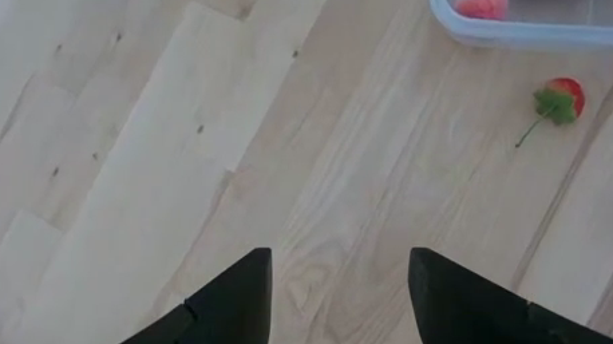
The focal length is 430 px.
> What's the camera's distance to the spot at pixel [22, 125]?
33.3 centimeters
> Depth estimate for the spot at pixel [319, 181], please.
28.6 centimeters
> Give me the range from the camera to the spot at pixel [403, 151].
28.0 centimeters
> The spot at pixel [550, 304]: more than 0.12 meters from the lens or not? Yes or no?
yes
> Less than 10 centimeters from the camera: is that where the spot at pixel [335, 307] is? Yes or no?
no
